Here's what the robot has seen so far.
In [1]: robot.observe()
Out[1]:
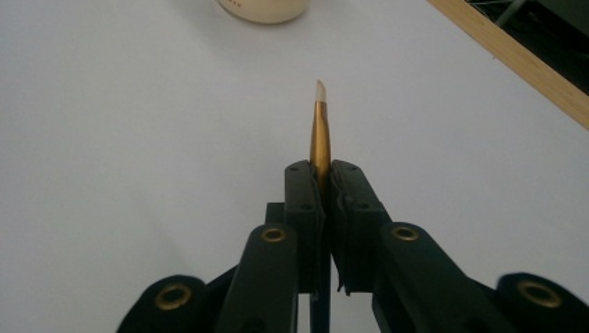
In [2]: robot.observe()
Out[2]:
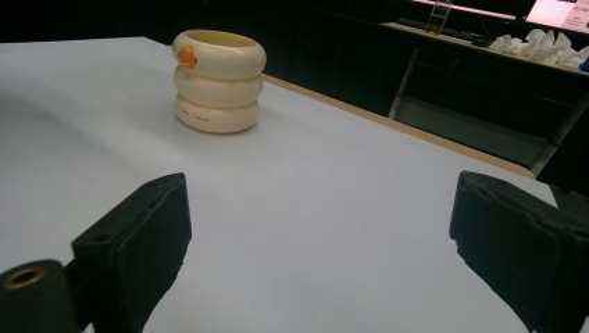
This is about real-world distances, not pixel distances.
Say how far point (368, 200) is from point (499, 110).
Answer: ~63.6 in.
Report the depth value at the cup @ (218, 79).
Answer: ~12.5 in.
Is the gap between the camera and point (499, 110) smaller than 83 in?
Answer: Yes.
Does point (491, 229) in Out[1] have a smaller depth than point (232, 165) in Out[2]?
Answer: Yes.
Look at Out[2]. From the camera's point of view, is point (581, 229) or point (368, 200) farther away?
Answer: Point (368, 200).
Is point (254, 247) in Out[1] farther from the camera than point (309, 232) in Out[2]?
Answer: No.
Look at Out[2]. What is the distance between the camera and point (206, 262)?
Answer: ~8.0 in.
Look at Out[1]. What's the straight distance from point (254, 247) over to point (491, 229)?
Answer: ~9.6 in.
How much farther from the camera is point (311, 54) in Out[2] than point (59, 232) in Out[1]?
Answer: 59.8 in.
